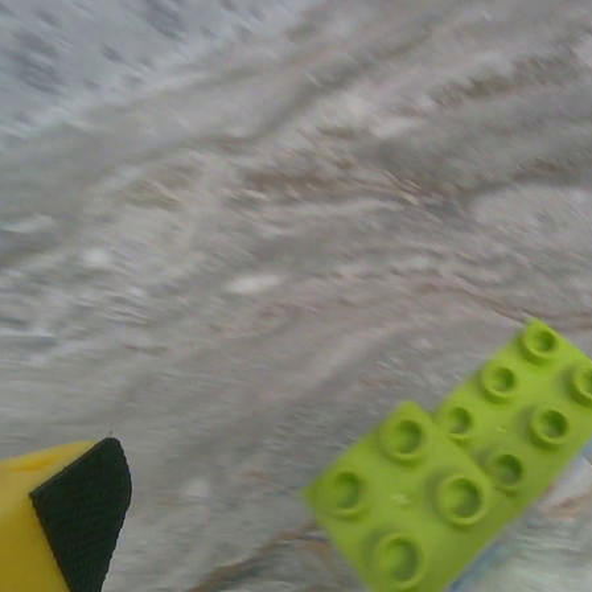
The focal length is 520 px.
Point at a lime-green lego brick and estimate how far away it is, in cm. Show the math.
Position in the image: (403, 502)
Edges: (350, 448), (462, 568)
Apparent span = √((462 - 350)² + (568 - 448)²) = 164 px
Physical span ≈ 3.1 cm
Depth = focal length × physical span / apparent span = 520 × 3.1 / 164 = 9.8 cm
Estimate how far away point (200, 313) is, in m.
0.292
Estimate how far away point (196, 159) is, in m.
0.375
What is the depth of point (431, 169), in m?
0.340
